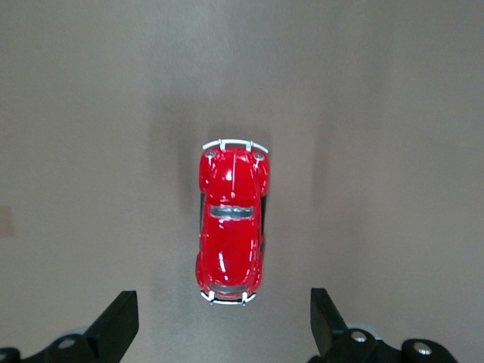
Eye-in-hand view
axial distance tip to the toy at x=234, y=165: 2.3 centimeters
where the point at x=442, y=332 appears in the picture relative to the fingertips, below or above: below
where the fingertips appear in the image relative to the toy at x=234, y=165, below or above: below
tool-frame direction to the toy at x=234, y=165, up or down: up
